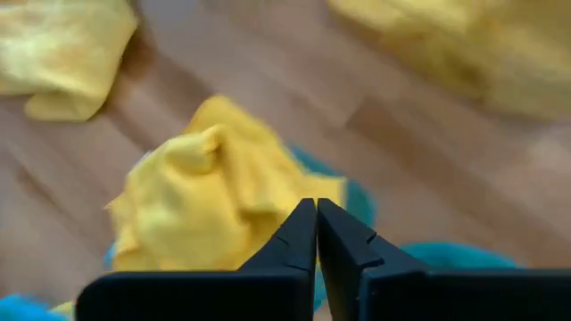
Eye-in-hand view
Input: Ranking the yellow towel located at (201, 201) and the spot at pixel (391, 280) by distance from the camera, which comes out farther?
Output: the yellow towel located at (201, 201)
